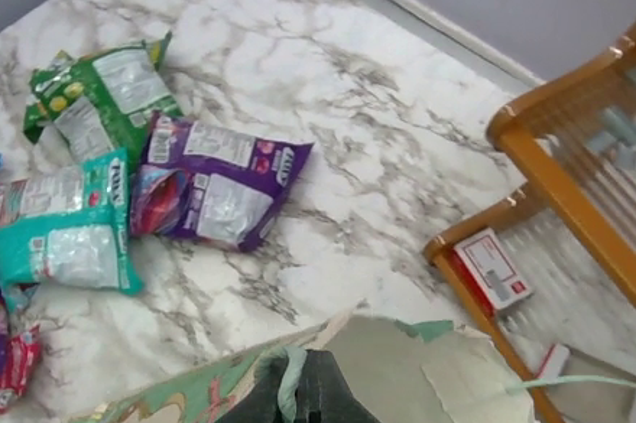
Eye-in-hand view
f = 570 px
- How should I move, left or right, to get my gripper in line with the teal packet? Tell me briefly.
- Hmm, left.
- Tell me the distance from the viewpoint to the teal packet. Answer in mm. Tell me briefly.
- Roughly 507 mm.
